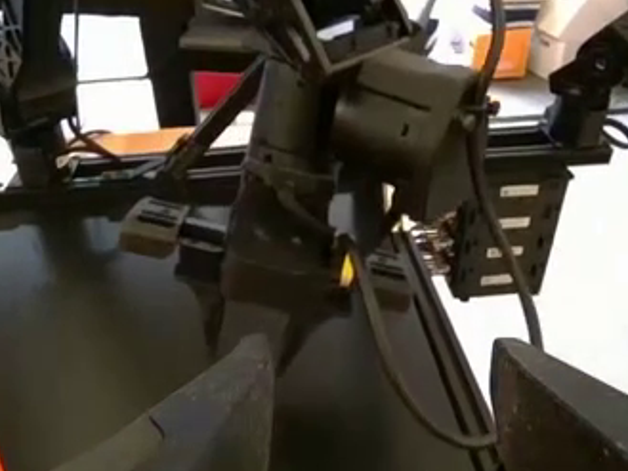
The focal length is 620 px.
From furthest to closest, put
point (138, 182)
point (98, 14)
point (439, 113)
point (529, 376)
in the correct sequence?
point (98, 14)
point (138, 182)
point (439, 113)
point (529, 376)

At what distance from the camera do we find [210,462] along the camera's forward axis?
0.225 ft

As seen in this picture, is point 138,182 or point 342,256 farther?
point 138,182

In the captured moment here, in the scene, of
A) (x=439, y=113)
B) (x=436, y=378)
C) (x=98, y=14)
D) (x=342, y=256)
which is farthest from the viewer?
(x=98, y=14)

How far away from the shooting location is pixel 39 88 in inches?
23.24

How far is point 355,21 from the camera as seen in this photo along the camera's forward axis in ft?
1.074

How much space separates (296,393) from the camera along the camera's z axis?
0.442m

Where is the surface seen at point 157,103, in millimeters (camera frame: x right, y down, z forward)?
(-265, -222, 1052)

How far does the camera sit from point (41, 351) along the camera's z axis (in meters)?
0.482

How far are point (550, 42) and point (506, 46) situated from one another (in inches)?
8.13

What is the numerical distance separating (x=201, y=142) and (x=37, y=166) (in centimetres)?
17.6

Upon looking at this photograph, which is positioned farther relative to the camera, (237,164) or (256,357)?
(237,164)

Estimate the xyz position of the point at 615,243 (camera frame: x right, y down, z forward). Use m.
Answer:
(0.990, 0.026, 2.031)

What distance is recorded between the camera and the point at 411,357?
1.544ft

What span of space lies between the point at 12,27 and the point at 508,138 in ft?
1.766

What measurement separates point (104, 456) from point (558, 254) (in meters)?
2.086

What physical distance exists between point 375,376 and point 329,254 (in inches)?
6.50

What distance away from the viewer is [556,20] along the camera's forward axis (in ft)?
9.906

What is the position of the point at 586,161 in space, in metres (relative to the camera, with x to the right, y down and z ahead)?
(0.313, -0.085, 0.714)

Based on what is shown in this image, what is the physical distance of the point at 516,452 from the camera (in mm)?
88

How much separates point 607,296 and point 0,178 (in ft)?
5.488

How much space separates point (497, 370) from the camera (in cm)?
9.6

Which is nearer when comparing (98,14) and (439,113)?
(439,113)
